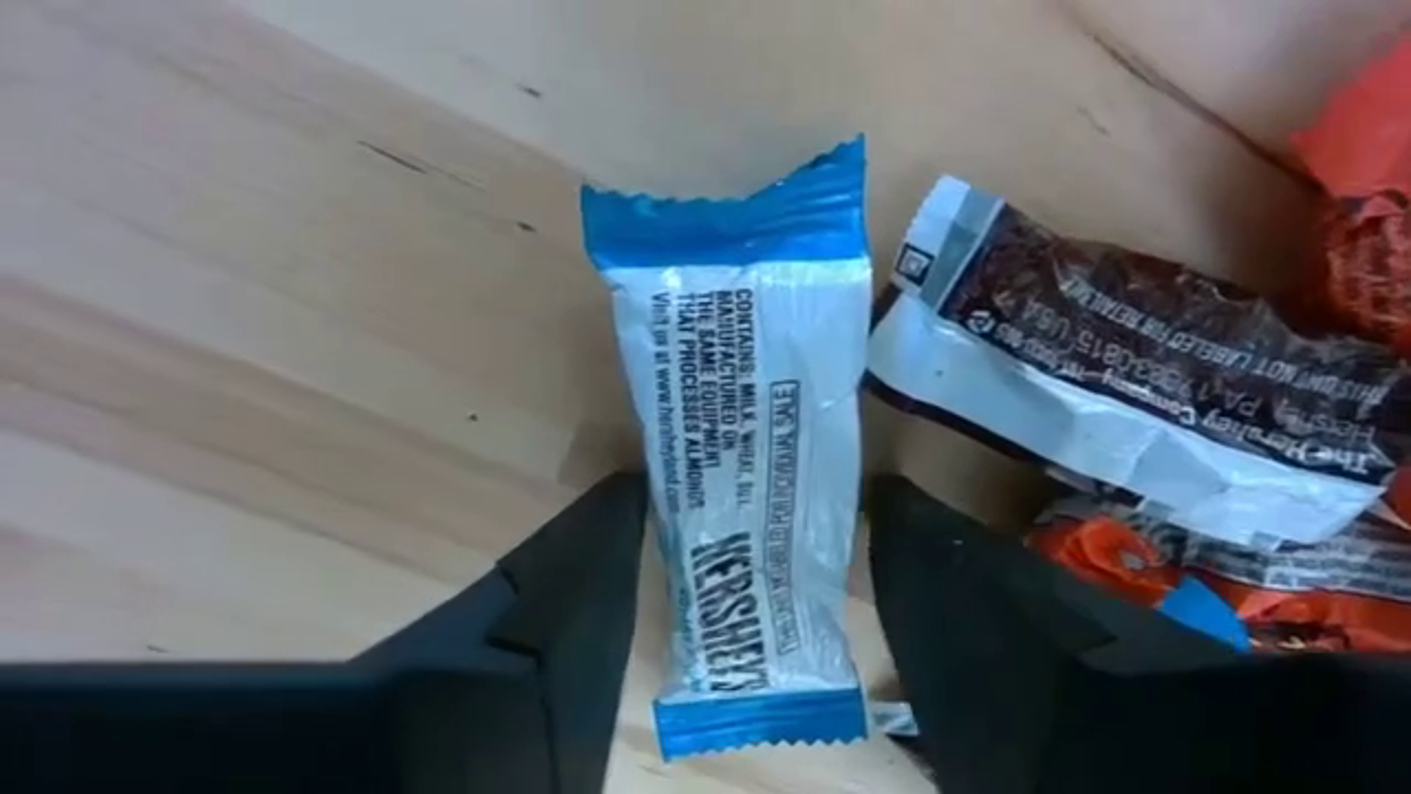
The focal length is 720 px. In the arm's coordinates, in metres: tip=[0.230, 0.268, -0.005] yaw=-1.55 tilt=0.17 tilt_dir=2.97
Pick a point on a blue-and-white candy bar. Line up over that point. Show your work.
Blue-and-white candy bar: at (737, 442)
Where the gripper would land: (772, 515)
Gap right in the picture ~ -0.007 m
Gap up in the picture ~ 0.021 m
Picture right, in the arm's axes = (cos(yaw), sin(yaw)) = (cos(-1.55), sin(-1.55)) = (0.021, -1.000)
Picture up, in the arm's axes = (-sin(yaw), cos(yaw)) = (1.000, 0.021)
Move = gap right * picture right + gap up * picture up = -0.007 * (0.021, -1.000) + 0.021 * (1.000, 0.021) = (0.021, 0.007) m
New position = tip + move = (0.230, 0.268) + (0.021, 0.007) = (0.251, 0.275) m
Length of the move = sqrt(0.021**2 + 0.007**2) = 0.022 m
Lined up already (within 0.02 m)? 0.022 >= 0.02, so no
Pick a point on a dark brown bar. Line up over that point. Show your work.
Dark brown bar: at (1149, 353)
Where the gripper would land: (772, 515)
Gap right in the picture ~ 0.044 m
Gap up in the picture ~ 0.031 m
Picture right, in the arm's axes = (cos(yaw), sin(yaw)) = (cos(-1.55), sin(-1.55)) = (0.021, -1.000)
Picture up, in the arm's axes = (-sin(yaw), cos(yaw)) = (1.000, 0.021)
Move = gap right * picture right + gap up * picture up = 0.044 * (0.021, -1.000) + 0.031 * (1.000, 0.021) = (0.032, -0.043) m
New position = tip + move = (0.230, 0.268) + (0.032, -0.043) = (0.262, 0.225) m
Length of the move = sqrt(0.032**2 + (-0.043)**2) = 0.054 m
Lined up already (within 0.02 m)? 0.054 >= 0.02, so no
